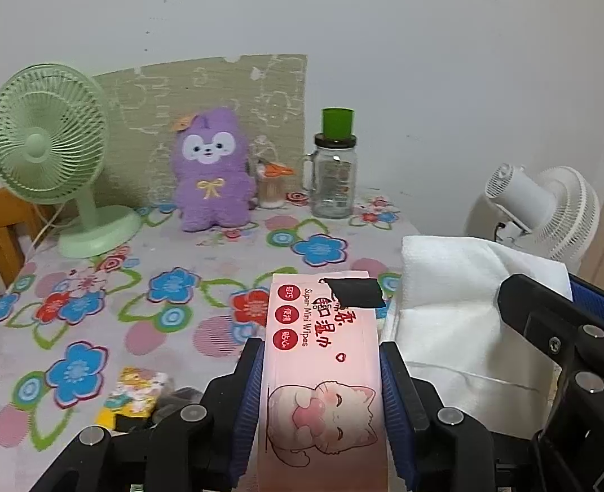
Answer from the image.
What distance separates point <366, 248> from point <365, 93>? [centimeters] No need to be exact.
Point <366, 248> and point <365, 93> sit about 34 centimeters from each other.
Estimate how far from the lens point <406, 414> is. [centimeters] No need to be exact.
Point <406, 414> sits 8 centimeters from the camera.
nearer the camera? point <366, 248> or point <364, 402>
Of point <366, 248> and point <364, 402>, the one in front from the camera's view is point <364, 402>.
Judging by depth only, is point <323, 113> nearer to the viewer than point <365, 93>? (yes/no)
yes
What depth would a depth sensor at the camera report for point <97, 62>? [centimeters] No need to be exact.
Looking through the camera, point <97, 62> is about 52 centimeters away.
